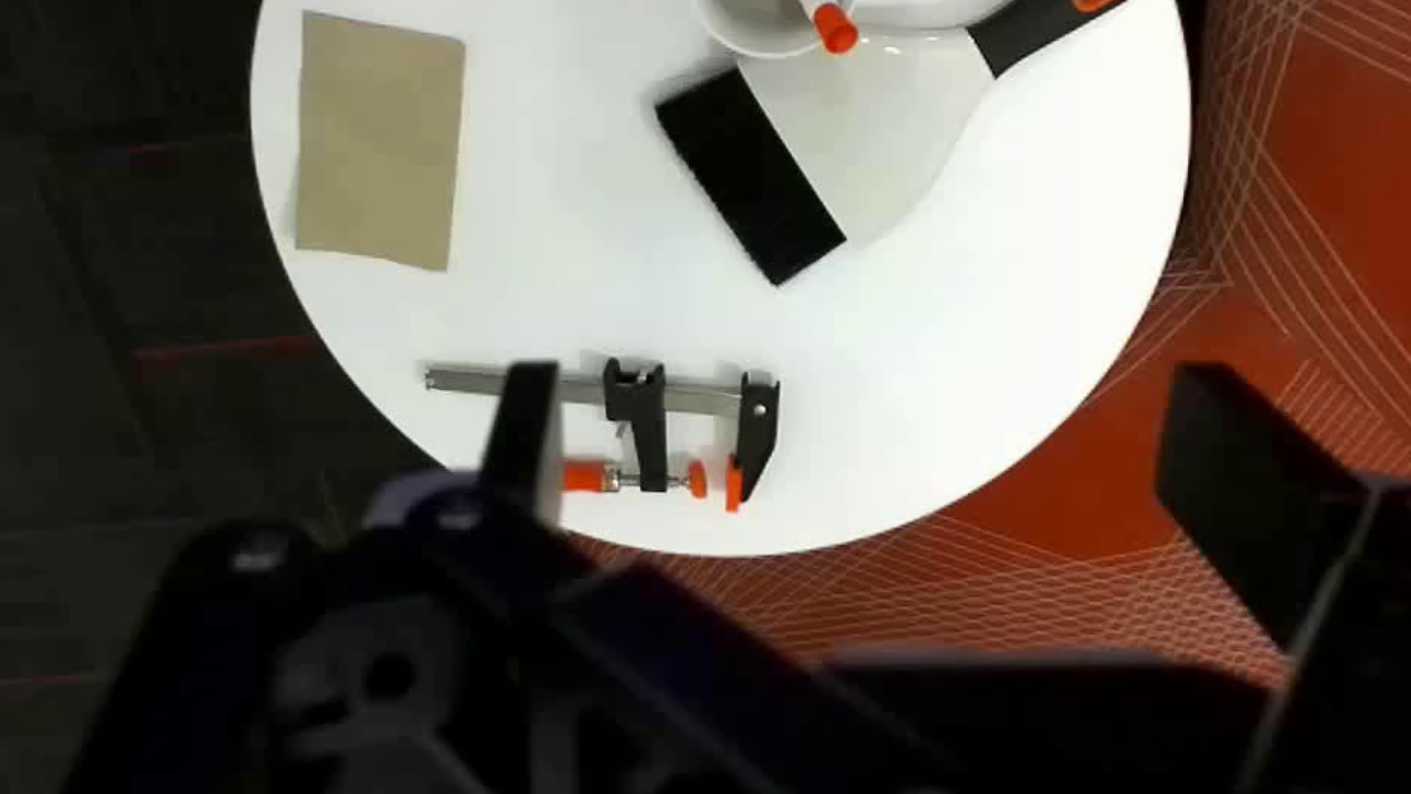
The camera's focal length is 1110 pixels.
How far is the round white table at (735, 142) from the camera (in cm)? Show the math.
True size ≈ 59.8 cm
Edge pixels: (252, 142), (1188, 142)
Size in pixels = 1188 − 252 = 936 px
Distance from the camera = focal length × true size ÷ size in pixels = 1110 × 59.8 ÷ 936 = 70.9 cm
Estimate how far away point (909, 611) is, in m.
1.214
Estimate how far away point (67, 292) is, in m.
1.585
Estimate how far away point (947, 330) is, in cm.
76.2
